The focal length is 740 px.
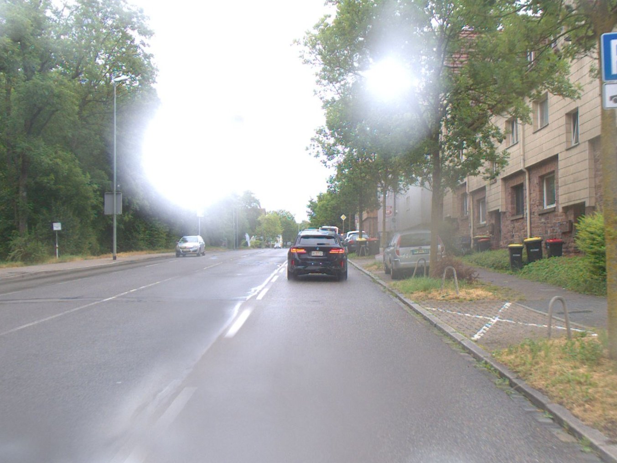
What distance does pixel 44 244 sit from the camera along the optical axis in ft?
143

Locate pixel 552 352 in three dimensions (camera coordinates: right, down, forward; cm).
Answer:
(261, 123, 782)

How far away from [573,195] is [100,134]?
3739cm

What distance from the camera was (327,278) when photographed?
74.6 ft

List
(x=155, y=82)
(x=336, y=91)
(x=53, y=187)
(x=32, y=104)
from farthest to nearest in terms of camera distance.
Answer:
(x=155, y=82) → (x=53, y=187) → (x=32, y=104) → (x=336, y=91)

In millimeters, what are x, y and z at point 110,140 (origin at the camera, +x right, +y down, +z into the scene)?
(-13917, -6107, 52182)

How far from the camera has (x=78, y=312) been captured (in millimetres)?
13491

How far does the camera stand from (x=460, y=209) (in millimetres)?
40221

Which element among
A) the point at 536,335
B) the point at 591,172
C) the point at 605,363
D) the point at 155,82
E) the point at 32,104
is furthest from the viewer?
the point at 155,82

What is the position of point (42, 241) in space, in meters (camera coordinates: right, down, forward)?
(-15.67, 0.57, 43.88)

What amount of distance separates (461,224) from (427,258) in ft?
58.6

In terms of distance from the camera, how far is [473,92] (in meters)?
20.5

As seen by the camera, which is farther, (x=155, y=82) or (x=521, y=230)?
(x=155, y=82)

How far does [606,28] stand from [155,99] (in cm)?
4730

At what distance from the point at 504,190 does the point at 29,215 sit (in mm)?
28514

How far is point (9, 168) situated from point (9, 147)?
13.5 ft

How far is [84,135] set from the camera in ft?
162

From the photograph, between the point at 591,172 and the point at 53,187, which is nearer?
the point at 591,172

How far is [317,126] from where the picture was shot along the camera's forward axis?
155 ft

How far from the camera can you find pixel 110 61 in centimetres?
5022

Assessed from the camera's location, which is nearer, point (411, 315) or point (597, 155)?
point (411, 315)

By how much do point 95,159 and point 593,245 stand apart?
47.0 m

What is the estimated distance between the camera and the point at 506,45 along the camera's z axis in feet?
27.1
